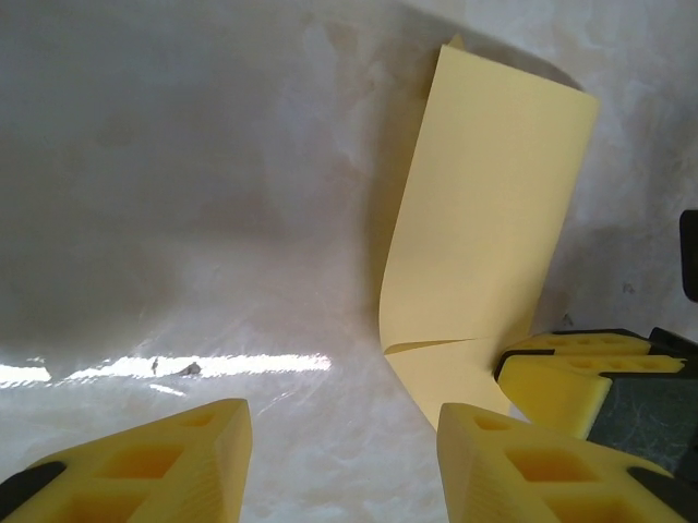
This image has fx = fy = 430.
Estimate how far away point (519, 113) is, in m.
0.15
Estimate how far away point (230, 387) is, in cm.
13.0
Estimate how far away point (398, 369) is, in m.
0.16
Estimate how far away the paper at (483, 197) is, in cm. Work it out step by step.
True size ≈ 13.2 cm
Edges: (421, 407), (521, 72)
Apparent size = sqrt((521 - 421)^2 + (407 - 72)^2) = 350 px
Distance from the camera = focal length * true size / apparent size = 430 * 13.2 / 350 = 16.2 cm
